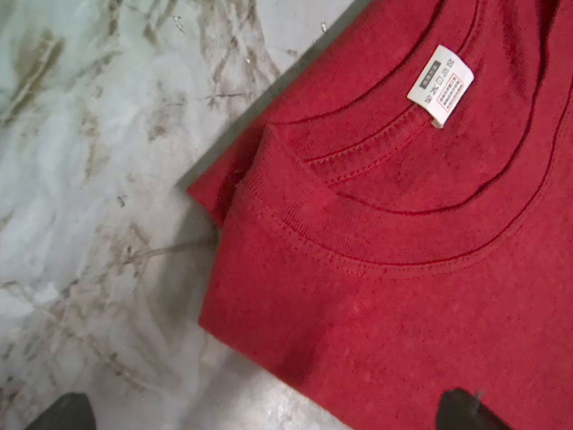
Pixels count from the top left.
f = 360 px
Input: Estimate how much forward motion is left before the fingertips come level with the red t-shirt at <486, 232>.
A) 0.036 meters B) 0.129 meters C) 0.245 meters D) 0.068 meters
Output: D) 0.068 meters
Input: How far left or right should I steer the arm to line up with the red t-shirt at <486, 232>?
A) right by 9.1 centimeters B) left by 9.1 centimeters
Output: A) right by 9.1 centimeters
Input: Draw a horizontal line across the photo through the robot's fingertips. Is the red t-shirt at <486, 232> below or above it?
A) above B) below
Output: A) above
